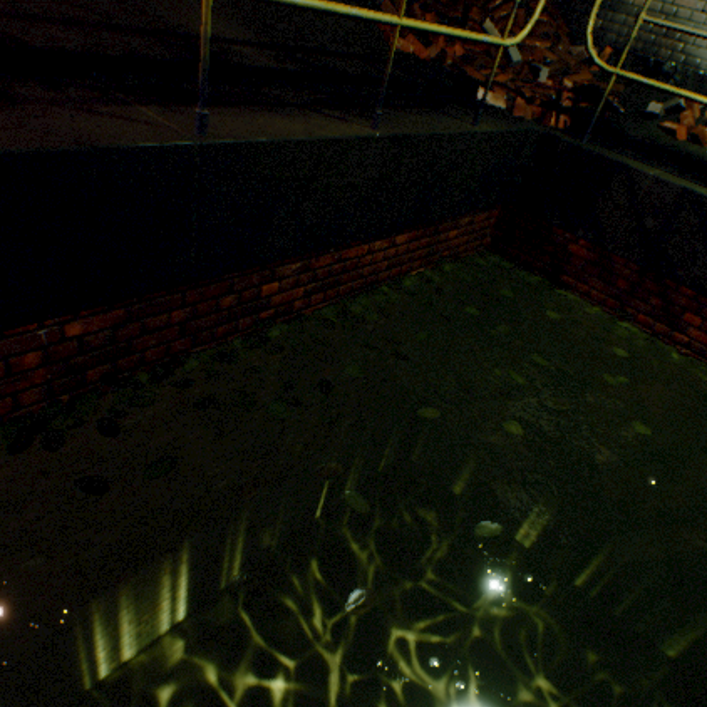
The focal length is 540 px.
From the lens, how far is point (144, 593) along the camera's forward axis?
13.5 feet

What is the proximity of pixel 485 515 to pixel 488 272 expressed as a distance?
3092mm

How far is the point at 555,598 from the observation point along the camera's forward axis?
612 centimetres

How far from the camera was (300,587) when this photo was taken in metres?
5.65

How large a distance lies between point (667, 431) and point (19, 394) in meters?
5.15

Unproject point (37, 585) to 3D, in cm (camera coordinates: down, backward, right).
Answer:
(139, -314, -189)

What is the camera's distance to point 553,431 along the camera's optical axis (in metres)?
5.72

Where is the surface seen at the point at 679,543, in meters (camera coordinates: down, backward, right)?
(1.91, -5.18, 3.25)

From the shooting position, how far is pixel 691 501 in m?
4.99

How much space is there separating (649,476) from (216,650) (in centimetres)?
452

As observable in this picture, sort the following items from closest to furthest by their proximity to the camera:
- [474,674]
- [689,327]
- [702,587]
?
1. [689,327]
2. [702,587]
3. [474,674]

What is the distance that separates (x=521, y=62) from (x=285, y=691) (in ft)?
22.7

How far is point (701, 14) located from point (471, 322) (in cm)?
389

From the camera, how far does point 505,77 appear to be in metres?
5.81

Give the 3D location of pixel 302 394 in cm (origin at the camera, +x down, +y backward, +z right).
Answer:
(35, -434, -41)

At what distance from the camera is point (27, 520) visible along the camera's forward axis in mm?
2819

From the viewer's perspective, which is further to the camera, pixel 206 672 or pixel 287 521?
pixel 287 521

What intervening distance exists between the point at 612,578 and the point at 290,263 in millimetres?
5089

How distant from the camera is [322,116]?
3.32 m

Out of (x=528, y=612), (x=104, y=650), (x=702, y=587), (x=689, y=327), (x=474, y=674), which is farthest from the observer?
(x=528, y=612)

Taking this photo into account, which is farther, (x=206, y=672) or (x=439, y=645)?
(x=439, y=645)

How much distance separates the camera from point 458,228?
4.91 m

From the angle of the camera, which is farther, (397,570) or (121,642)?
(397,570)
